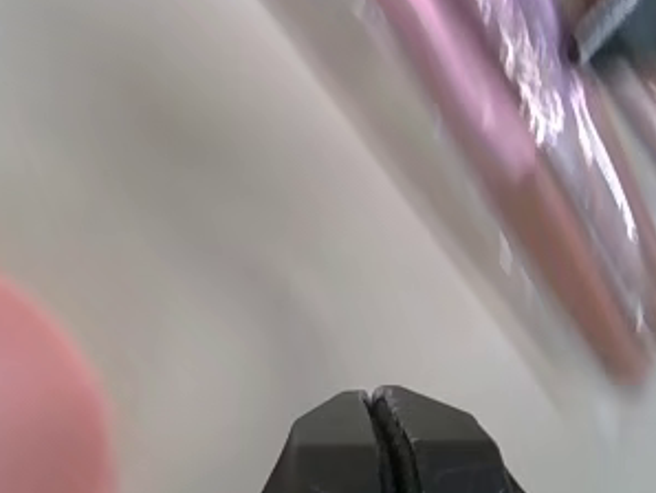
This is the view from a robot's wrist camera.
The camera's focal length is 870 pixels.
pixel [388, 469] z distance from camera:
7 centimeters
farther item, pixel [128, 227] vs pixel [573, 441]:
pixel [573, 441]
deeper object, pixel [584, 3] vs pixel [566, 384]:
pixel [566, 384]
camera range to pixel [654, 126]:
15 centimeters
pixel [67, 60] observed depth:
14 centimeters
